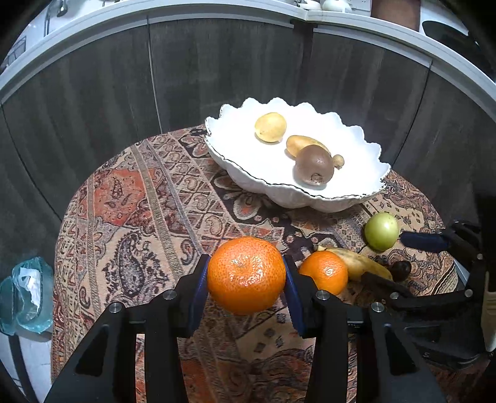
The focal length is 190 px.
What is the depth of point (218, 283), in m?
0.090
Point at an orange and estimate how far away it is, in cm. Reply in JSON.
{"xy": [247, 270], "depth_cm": 9.1}
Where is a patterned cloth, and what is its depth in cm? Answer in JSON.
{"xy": [161, 205], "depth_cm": 23.4}
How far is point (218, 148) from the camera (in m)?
0.251
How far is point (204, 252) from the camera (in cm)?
19.5
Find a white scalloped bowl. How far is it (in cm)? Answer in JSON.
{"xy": [260, 167], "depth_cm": 28.7}
